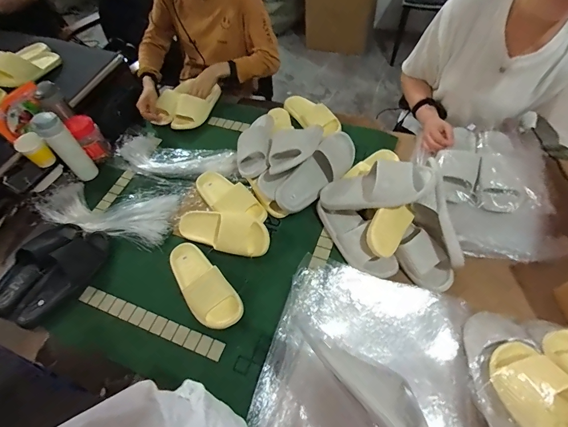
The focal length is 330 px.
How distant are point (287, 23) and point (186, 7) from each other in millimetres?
1339

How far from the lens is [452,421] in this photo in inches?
23.30

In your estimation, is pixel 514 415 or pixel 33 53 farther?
pixel 33 53

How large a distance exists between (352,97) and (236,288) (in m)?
1.563

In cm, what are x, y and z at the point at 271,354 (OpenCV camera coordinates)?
(-2.5, 29.0, 68.7)

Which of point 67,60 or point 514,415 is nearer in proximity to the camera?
point 514,415

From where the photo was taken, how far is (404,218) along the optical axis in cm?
77.6

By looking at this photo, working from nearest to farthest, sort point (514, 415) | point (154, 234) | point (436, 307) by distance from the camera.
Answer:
point (514, 415), point (436, 307), point (154, 234)

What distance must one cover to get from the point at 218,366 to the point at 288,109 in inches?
29.82

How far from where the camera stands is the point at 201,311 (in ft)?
2.399

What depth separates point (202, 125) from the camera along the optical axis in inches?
42.99

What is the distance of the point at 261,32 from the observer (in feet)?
3.605

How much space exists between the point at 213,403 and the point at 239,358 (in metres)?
0.329

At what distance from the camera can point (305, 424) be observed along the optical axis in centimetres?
60.2

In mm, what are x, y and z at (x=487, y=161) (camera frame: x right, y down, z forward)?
(517, -133, 845)

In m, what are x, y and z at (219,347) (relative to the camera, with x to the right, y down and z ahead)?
(-0.140, 0.290, 0.717)

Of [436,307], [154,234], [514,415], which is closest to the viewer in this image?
[514,415]

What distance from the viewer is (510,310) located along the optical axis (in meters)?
0.777

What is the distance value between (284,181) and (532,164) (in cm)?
67.3

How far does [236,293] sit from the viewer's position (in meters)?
0.755

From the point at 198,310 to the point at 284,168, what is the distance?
0.387m

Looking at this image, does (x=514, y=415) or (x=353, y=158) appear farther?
(x=353, y=158)

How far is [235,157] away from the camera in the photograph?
0.957m
